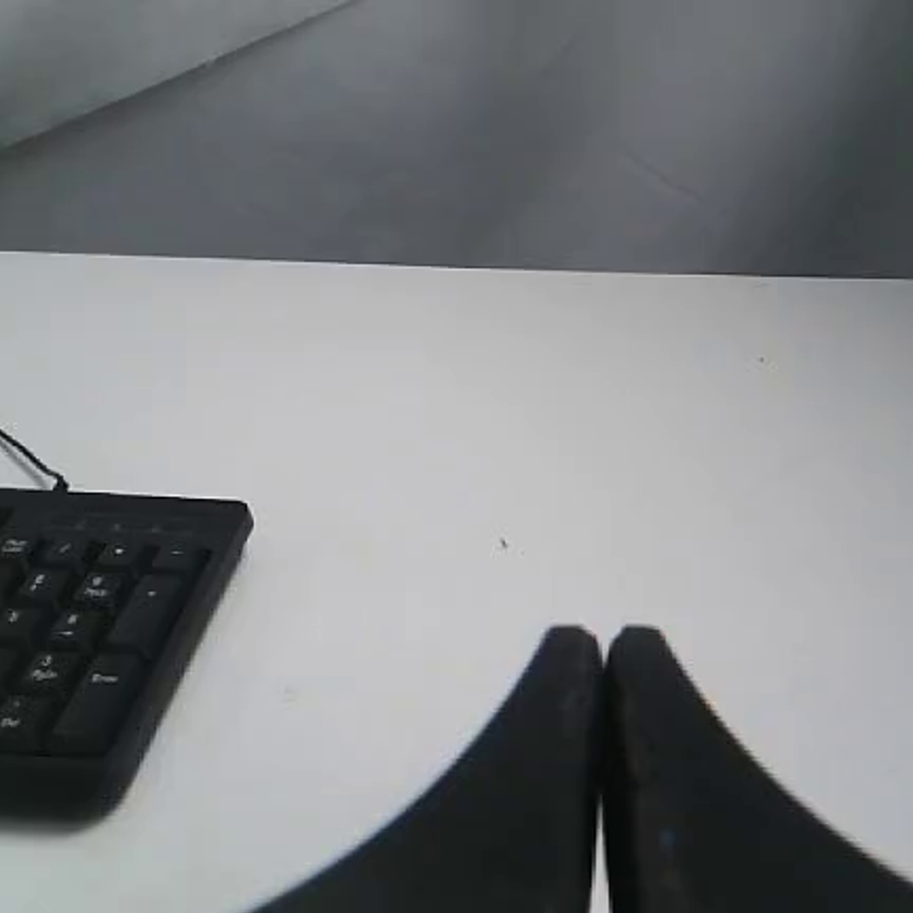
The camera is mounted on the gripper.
<question>In this picture, the keyboard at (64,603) is left of the gripper or right?</question>
<answer>Left</answer>
